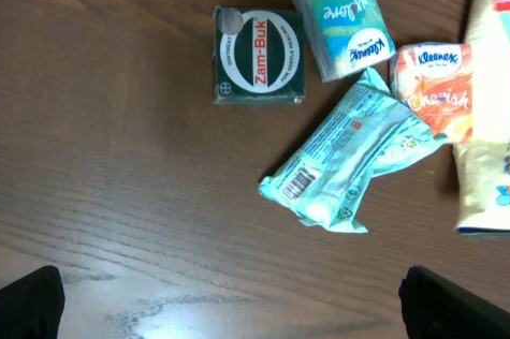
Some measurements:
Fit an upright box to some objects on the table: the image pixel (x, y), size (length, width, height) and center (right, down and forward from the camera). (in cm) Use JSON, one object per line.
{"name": "blue green Kleenex packet", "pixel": [369, 133], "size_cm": [11.9, 6.8, 4.4], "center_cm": [6.8, -0.8, 25.8]}

